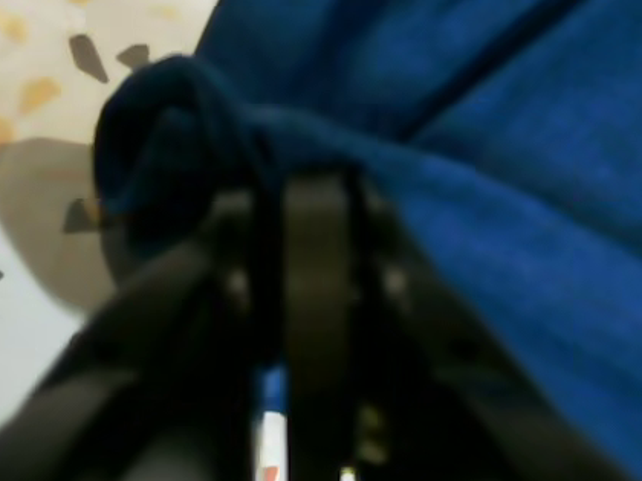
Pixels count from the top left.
[request] Tell me whether the spot at [444, 370] is closer to the camera than the spot at [387, 113].
A: No
B: Yes
[reply] B
[request] Quick one: depth of the spot at [407, 77]?
A: 35.5 cm
B: 21.7 cm
C: 8.1 cm
D: 13.3 cm
[reply] B
[request] what is distance of the spot at [340, 118] to the camera
A: 11.1 cm
B: 5.9 cm
C: 3.1 cm
D: 21.2 cm
[reply] D
[request] Camera-to-spot at [473, 5] range?
A: 35.2 cm
B: 54.5 cm
C: 22.7 cm
D: 84.5 cm
[reply] C
[request] I need to know: is the spot at [80, 96] over 40 cm from the camera?
A: No
B: Yes
[reply] A
